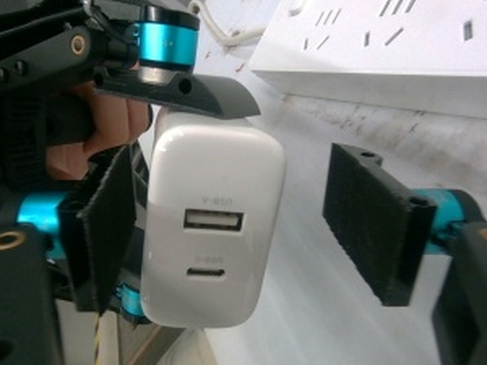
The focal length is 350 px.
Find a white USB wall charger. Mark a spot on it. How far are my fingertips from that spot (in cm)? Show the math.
Where the fingertips would meet: at (230, 210), depth ≈ 11.2 cm
White USB wall charger: at (216, 184), depth ≈ 6.4 cm
Ahead = object depth - fingertip depth = 6.4 - 11.2 = -4.8 cm
Right of the fingertips ≈ -0.6 cm
Down from the fingertips ≈ -0.7 cm
Total distance = √(ahead² + right² + down²) = √((-4.8)² + (-0.6)² + (-0.7)²) = 4.9 cm
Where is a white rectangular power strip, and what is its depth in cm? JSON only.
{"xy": [440, 54], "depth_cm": 11.7}
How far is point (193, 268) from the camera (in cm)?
6.9
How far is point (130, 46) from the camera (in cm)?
8.9
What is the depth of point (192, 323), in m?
0.07
